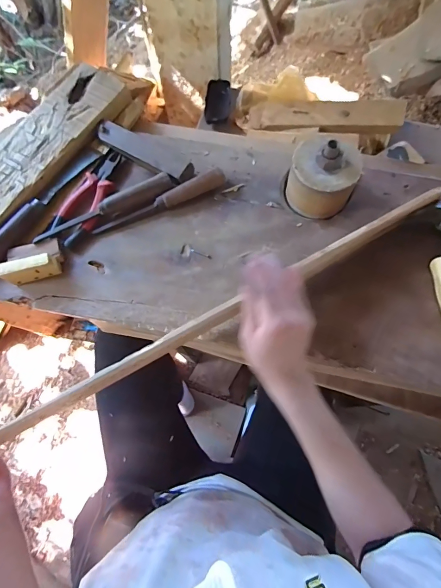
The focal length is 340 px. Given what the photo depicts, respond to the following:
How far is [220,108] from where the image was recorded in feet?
2.392

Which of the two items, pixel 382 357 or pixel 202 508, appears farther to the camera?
pixel 382 357

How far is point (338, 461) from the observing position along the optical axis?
0.441 meters

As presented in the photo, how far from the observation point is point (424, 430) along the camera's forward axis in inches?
42.85

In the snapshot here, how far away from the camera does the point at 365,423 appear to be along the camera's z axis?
116.1 cm

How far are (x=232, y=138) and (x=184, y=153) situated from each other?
0.346 ft

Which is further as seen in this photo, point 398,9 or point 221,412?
point 398,9

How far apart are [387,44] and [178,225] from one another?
143.9 cm

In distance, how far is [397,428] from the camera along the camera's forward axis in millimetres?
1120

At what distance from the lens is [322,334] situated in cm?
49.5

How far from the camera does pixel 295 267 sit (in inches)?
17.66

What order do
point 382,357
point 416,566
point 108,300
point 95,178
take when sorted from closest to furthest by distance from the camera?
point 416,566, point 382,357, point 108,300, point 95,178

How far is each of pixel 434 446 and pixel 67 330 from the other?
1357 mm

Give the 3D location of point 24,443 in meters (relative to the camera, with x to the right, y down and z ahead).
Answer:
(-0.713, 0.544, 1.247)

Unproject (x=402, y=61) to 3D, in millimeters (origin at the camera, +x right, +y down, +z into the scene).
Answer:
(708, -904, 1333)

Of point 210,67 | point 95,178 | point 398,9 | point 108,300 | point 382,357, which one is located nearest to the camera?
point 382,357

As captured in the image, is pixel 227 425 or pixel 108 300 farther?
pixel 227 425

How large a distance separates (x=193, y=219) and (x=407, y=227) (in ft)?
1.103

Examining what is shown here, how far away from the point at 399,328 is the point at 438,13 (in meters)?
1.543

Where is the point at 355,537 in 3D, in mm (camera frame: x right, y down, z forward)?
(170, 306, 429)

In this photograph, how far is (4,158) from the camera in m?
0.587

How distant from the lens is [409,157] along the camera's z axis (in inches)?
26.35

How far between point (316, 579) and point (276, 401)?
182mm
